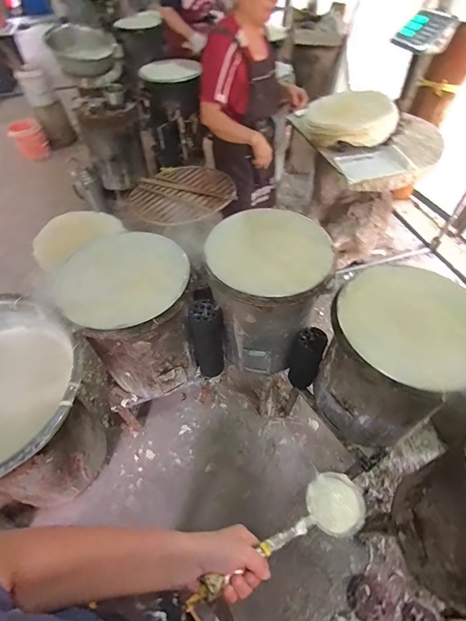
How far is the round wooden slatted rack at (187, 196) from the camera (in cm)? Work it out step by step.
Edge pixels: (127, 207), (232, 180)
Actual size ~ 41.7 cm
Apparent size = sqrt((232 - 127)**2 + (207 - 180)**2) = 108 px
Focal length ~ 330 px
Depth = focal length * actual size / apparent size = 330 * 41.7 / 108 = 127.4 cm
